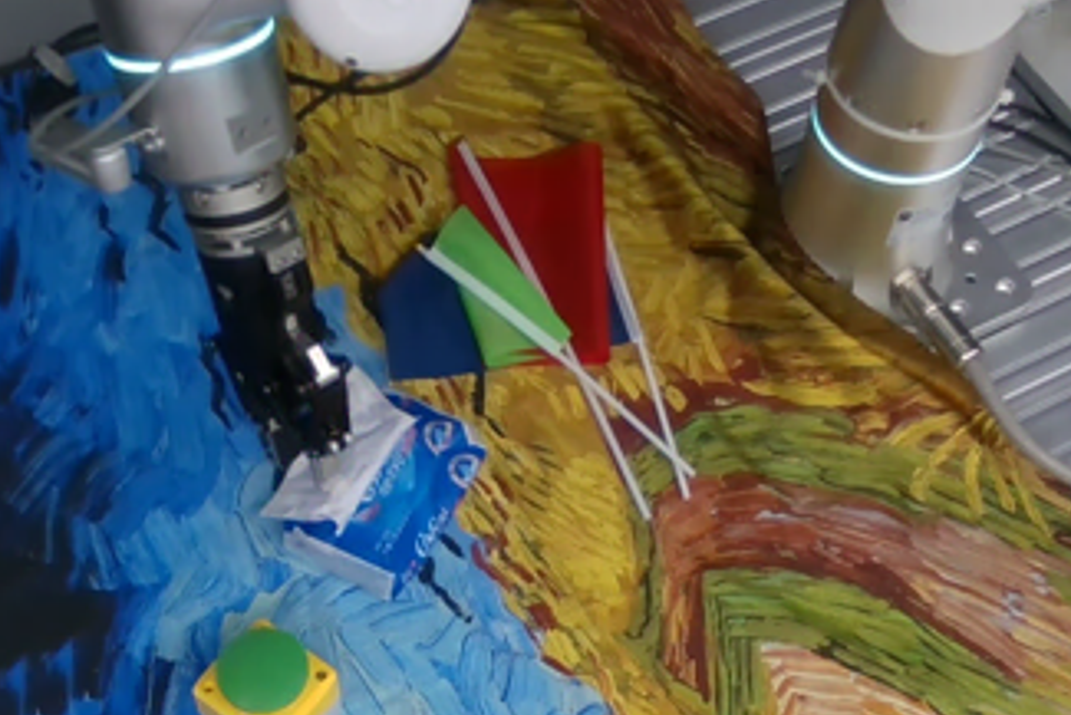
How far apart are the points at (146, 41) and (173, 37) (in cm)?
1.6
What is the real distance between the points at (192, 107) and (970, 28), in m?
0.484
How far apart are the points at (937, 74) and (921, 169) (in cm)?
9.1
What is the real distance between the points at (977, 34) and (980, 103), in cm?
7.4
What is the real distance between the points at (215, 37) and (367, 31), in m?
0.138
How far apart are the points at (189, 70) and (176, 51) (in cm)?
1.8
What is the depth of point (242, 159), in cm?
90.9
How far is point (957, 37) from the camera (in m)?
0.963
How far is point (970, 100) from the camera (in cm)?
101.7
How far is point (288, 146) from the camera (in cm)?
92.9
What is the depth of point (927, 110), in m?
1.020
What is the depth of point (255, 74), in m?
0.894
